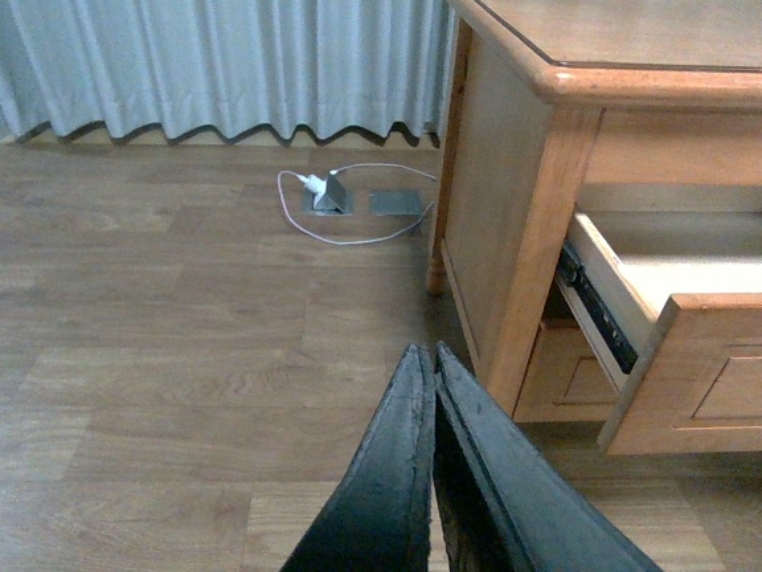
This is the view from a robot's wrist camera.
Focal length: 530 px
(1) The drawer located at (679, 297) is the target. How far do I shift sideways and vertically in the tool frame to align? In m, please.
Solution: You'd move 0.170 m to the right and 0.099 m down.
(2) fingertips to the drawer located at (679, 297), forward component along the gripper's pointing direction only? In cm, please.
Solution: The drawer located at (679, 297) is 17.3 cm ahead.
